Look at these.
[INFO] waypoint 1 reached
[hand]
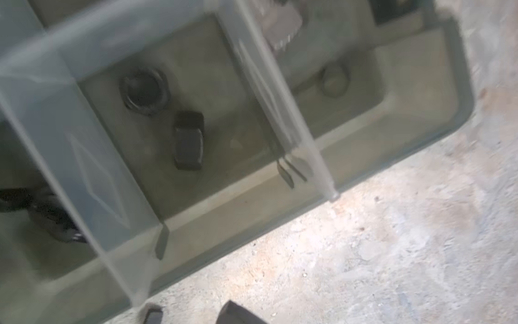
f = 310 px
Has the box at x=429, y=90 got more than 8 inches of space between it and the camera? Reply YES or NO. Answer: NO
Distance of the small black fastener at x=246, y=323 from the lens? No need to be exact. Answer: 4 inches
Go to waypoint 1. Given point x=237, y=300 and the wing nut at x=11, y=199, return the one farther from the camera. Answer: point x=237, y=300
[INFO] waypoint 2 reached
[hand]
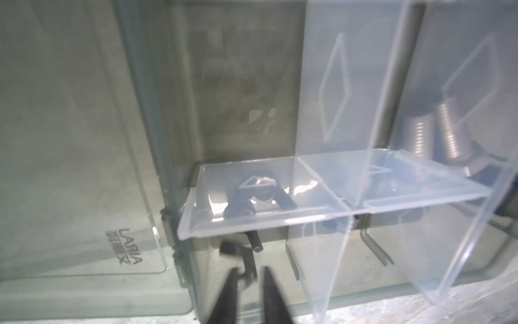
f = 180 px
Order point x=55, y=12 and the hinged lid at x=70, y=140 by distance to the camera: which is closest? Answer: point x=55, y=12
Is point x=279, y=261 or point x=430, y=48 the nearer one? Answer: point x=430, y=48
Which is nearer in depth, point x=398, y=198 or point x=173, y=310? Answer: point x=398, y=198
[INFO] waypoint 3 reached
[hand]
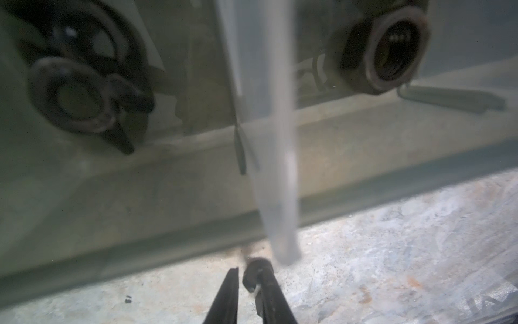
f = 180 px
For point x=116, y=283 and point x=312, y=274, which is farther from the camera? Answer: point x=312, y=274
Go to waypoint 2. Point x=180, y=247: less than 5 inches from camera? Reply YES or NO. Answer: YES
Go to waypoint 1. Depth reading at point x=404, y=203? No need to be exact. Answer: 7 inches
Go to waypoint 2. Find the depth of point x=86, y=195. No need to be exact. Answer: 4 inches
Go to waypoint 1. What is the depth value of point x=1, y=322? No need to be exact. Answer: 5 inches
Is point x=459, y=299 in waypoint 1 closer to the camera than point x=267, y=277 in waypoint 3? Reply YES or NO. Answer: NO
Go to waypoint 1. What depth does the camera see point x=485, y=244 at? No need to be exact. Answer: 7 inches
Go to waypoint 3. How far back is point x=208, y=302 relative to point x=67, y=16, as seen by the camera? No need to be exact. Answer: 3 inches
